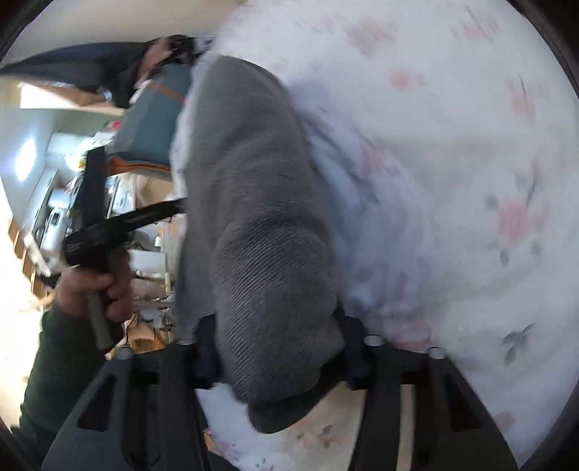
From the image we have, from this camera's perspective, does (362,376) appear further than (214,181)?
No

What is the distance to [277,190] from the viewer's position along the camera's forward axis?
0.10 meters

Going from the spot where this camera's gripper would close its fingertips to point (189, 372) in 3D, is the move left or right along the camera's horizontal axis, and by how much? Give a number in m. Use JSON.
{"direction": "left", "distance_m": 0.035}

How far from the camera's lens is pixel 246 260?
0.09m

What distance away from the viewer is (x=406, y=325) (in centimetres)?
10.1

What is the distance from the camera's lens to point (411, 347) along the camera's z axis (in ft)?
0.31

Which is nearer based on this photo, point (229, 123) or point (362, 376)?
point (362, 376)

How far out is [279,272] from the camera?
0.276ft

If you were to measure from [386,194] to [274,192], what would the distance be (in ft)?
0.22

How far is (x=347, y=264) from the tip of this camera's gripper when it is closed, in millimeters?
47

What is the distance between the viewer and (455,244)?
8.7cm

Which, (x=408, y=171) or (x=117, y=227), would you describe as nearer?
(x=408, y=171)

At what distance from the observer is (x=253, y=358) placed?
0.07m

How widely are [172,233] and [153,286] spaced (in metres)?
0.99

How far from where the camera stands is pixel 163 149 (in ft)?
1.52

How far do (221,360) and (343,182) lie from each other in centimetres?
12.3

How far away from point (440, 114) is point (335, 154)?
7.9cm

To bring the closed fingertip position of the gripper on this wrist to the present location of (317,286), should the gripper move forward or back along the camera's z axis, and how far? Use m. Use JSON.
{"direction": "back", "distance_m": 0.042}

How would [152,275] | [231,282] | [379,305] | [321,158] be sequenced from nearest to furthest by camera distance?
[231,282] < [379,305] < [321,158] < [152,275]

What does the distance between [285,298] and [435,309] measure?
7.8cm

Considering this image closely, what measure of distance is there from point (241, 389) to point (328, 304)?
0.05 m

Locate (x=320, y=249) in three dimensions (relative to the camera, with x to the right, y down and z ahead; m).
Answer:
(0.017, 0.003, 0.095)

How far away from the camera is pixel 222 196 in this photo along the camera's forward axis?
0.11 m

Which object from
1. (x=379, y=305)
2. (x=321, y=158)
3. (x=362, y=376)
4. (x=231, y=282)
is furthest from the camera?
(x=321, y=158)

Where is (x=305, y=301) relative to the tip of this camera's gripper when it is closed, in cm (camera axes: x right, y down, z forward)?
(0.8, -1.5, -4.6)

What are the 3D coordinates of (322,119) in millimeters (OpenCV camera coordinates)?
(33, -100, 158)

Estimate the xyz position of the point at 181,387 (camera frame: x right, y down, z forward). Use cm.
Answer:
(-3.2, 4.6, 5.6)
